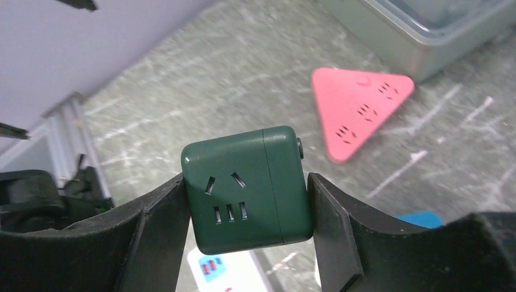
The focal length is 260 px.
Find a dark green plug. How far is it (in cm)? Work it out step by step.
Pixel: (242, 168)
Endpoints: (189, 201), (304, 181)
Size in pixels = sqrt((304 - 189)^2 + (201 - 181)^2) = 117 px
Real size: about 5.4 cm
Depth = focal length * real size / size in pixels = 260 * 5.4 / 117 = 12.0 cm
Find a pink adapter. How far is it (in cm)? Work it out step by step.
Pixel: (359, 95)
Endpoints: (356, 150), (364, 71)
Size in pixels = sqrt((364 - 356)^2 + (150 - 71)^2) = 79 px
Real size: about 11.2 cm
Depth = focal length * real size / size in pixels = 260 * 11.2 / 79 = 36.9 cm
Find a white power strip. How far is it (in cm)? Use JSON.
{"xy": [228, 272], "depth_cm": 33.0}
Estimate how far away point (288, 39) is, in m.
0.48
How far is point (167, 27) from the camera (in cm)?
57.8
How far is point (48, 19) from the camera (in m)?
0.46
